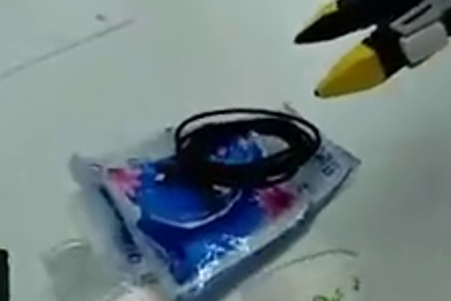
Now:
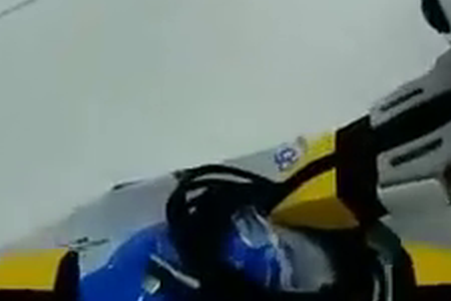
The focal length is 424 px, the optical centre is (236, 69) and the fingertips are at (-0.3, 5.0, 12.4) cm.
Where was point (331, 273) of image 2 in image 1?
[285, 145]
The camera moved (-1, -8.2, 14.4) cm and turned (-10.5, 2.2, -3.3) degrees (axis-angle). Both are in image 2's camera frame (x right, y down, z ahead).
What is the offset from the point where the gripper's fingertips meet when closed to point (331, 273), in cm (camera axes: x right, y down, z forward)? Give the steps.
Same point in image 1: (285, 145)
Lens distortion: too large to triangulate
Depth ≈ 18.8 cm
Right of the camera ≈ 4.7 cm
Down from the camera ≈ 10.1 cm
Offset = (right, down, depth) - fingertips = (4.7, 10.1, 18.8) - (-0.3, 5.0, 12.4) = (5.0, 5.1, 6.4) cm
Between the fingers? no
